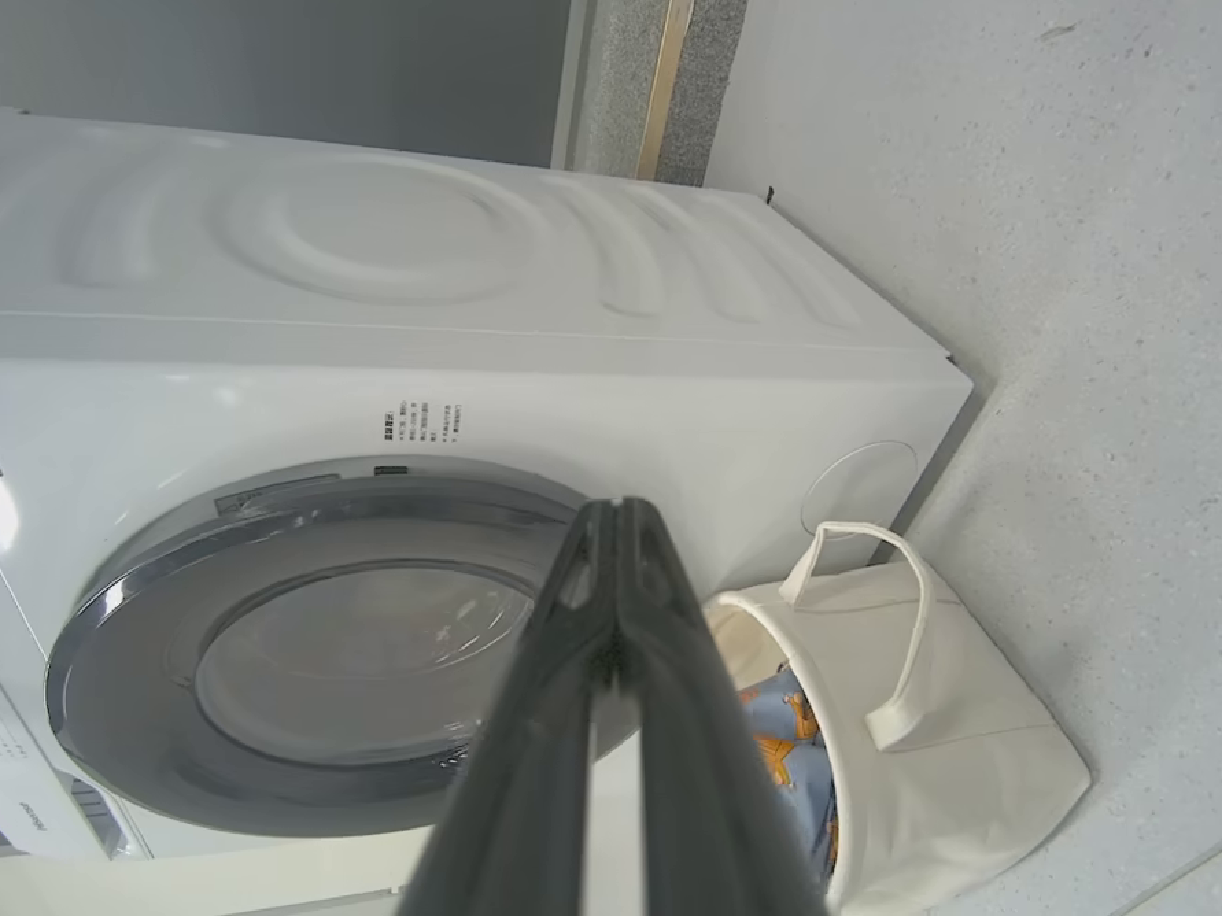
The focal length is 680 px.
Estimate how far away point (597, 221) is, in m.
0.678
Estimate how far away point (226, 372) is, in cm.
38.6
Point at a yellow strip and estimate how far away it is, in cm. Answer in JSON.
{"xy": [660, 115], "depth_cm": 93.6}
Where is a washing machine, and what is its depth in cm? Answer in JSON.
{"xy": [203, 392], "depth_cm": 38.8}
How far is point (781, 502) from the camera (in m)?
0.554
